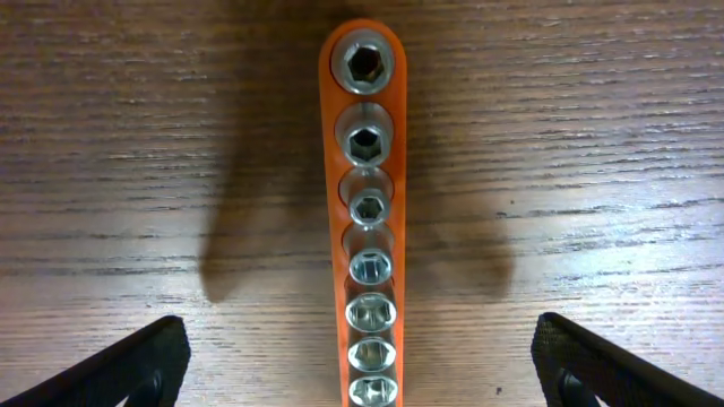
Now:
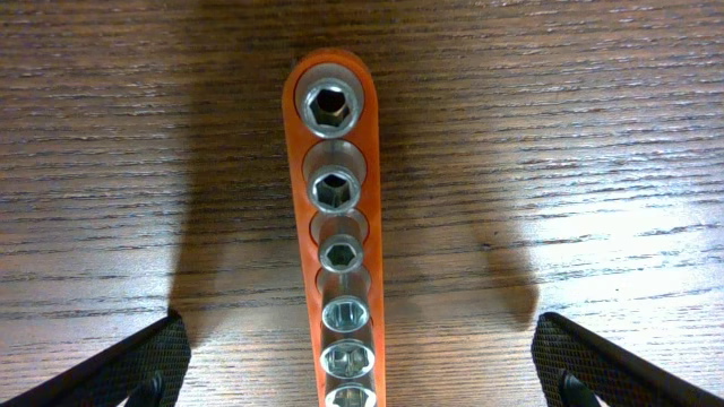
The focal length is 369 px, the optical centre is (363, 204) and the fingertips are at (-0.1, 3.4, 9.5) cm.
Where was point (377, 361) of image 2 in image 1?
[397, 317]
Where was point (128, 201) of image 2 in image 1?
[168, 163]
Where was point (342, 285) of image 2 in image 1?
[369, 238]
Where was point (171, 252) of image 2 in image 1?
[205, 214]
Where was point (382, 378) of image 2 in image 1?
[401, 339]
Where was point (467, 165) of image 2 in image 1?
[487, 134]
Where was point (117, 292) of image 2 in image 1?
[153, 251]
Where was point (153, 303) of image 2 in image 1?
[186, 263]
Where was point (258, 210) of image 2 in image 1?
[289, 175]
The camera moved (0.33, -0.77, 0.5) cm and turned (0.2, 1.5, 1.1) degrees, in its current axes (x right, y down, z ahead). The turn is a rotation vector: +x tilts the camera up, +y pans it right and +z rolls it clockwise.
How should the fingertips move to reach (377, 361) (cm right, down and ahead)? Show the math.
Match in image 1: (397, 317)
Lens distortion: small
Corrected for the turn = (397, 317) rotated by (-0.2, -1.5, -1.1) degrees = (389, 318)
Disparity in y = 318 - 361 = -43 px
Pixels from centre = 318 - 204 = 114 px
Depth = (focal length × move down - pixels from centre × move ahead) / disparity = (369 × (-0.77) - 114 × 0.5) / (-43) = (-284.13 - 57) / (-43) = -341.13 / (-43) = 7.9 cm
Right of the camera = (x - centre x) × depth / focal length = (377 - 363) × 7.9 / 369 = 0.3 cm
Down from the camera = (y - centre y) × depth / focal length = (361 - 204) × 7.9 / 369 = 3.4 cm
Offset = (right, down, depth) - fingertips = (0.3, 3.4, 7.9) - (-0.1, 3.4, 9.5) = (0.4, 0.0, -1.6) cm
Between the fingers? yes
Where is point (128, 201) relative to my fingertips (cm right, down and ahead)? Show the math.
Match in image 1: (168, 163)
Lens distortion: small
Corrected for the turn = (168, 163) rotated by (-0.2, -1.5, -1.1) degrees = (155, 168)
Disparity in y = 168 - 201 = -33 px
Pixels from centre = 168 - 204 = -36 px
Depth = (focal length × move down - pixels from centre × move ahead) / disparity = (369 × (-0.77) - (-36) × 0.5) / (-33) = (-284.13 - (-18)) / (-33) = -266.13 / (-33) = 8.1 cm
Right of the camera = (x - centre x) × depth / focal length = (128 - 363) × 8.1 / 369 = -5.2 cm
Down from the camera = (y - centre y) × depth / focal length = (201 - 204) × 8.1 / 369 = -0.1 cm
Offset = (right, down, depth) - fingertips = (-5.2, -0.1, 8.1) - (-0.1, 3.4, 9.5) = (-5.1, -3.5, -1.4) cm
Between the fingers? no
